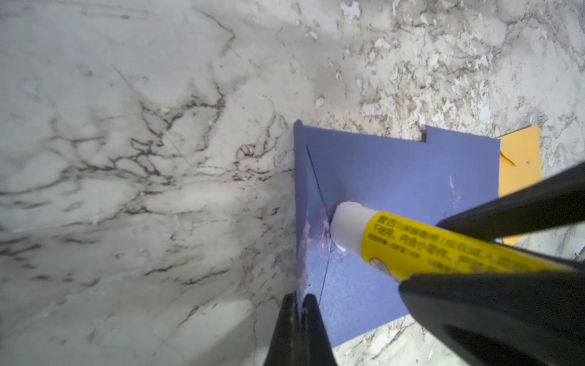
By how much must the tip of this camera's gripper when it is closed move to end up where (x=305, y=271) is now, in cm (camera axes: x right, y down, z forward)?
(0.5, -1.1, 0.6)

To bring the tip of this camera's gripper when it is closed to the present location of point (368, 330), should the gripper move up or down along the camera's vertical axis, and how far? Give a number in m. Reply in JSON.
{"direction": "down", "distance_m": 0.029}

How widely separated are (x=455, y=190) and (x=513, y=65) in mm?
174

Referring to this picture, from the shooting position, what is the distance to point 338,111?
11.6 cm

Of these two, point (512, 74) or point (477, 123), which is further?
point (512, 74)

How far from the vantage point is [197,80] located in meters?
0.084

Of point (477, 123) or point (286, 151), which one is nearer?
point (286, 151)

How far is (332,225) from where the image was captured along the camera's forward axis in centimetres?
10.4

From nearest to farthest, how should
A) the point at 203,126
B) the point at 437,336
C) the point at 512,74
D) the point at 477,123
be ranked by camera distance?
the point at 437,336 < the point at 203,126 < the point at 477,123 < the point at 512,74

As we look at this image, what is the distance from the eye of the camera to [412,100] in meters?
0.145

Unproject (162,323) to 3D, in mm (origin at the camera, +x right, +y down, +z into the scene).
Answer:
(-51, 49, 79)

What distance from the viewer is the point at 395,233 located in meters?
0.073

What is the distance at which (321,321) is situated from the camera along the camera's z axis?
7.7 centimetres

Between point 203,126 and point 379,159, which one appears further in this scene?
point 379,159

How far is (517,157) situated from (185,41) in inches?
12.54

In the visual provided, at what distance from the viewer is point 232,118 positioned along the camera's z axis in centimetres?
9.1

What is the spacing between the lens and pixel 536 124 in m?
0.250

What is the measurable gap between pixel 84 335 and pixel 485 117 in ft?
0.983

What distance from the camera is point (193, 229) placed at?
0.084 metres

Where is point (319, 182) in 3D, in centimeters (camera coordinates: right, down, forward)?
(1.2, -0.2, 10.5)

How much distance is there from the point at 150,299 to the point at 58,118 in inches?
2.57

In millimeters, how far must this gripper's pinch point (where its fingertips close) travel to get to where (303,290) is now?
8

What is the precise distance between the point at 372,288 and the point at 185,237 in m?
0.104

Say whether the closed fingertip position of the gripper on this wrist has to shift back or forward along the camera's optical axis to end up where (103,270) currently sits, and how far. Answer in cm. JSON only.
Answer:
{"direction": "back", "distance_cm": 2.4}

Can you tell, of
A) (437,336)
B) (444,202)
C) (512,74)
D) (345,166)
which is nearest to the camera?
(437,336)

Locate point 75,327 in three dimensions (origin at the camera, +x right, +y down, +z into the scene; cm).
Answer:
(-7.3, 4.4, 6.8)

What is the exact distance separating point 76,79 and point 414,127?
0.177 metres
